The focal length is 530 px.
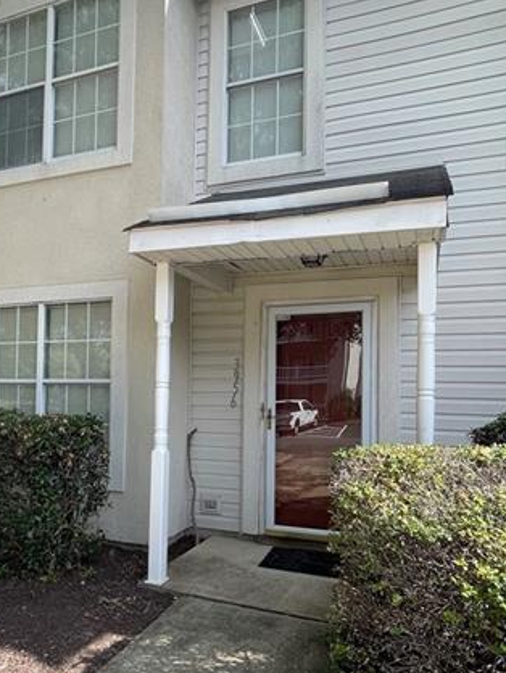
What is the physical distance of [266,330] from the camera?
5.87 metres

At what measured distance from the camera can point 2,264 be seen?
20.4 ft

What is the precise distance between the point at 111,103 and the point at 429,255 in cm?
394

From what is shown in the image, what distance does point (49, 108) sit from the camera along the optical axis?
628 centimetres

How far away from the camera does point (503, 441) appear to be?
4141mm

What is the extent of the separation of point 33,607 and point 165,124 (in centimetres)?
471

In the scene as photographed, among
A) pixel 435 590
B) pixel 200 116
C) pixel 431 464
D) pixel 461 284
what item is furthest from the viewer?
pixel 200 116

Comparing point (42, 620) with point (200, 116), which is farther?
point (200, 116)

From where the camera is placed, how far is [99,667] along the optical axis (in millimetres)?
3114

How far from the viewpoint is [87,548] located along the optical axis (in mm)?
4738

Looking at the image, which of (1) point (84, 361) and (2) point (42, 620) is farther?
(1) point (84, 361)

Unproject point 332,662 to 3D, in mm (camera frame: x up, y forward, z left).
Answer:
(-1690, 2591, -409)

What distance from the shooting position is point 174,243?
178 inches

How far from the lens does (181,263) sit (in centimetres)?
504

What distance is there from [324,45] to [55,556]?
19.1 ft

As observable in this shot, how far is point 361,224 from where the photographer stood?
4.03 m

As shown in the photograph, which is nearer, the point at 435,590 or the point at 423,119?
the point at 435,590

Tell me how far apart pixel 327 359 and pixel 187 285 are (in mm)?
1810

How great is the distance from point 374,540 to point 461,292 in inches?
140

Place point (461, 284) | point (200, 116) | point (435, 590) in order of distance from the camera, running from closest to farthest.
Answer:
point (435, 590), point (461, 284), point (200, 116)

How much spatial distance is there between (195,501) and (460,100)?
16.3 feet

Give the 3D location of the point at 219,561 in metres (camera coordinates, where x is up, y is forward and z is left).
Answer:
(-2.19, 4.93, 0.32)

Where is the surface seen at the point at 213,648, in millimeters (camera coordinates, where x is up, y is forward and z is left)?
(-2104, 3361, 268)
